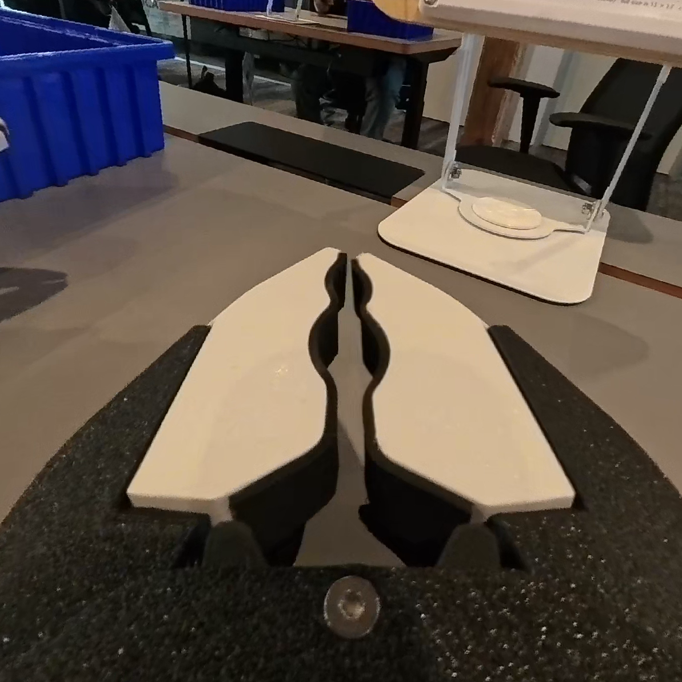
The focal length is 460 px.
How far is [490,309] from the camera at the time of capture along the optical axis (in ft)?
0.987

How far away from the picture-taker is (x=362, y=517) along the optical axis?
18.7 cm

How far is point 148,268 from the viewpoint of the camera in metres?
0.302

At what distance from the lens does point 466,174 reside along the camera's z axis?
1.606ft

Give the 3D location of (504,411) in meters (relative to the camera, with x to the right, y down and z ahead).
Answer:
(0.027, 0.011, 0.077)

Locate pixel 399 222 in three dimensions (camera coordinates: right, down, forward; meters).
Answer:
(0.051, -0.103, 0.382)

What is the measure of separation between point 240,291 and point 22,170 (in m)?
0.220

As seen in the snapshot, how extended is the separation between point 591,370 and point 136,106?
0.437 m

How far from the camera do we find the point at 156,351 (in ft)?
0.806

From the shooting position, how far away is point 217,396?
0.265ft

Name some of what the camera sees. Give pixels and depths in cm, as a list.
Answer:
- instruction stand (499, 246): 36.4 cm

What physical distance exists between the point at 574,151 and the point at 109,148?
1.574m

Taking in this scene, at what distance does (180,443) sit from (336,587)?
3.3 cm

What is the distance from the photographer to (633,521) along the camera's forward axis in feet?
0.204

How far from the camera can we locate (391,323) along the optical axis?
96 millimetres
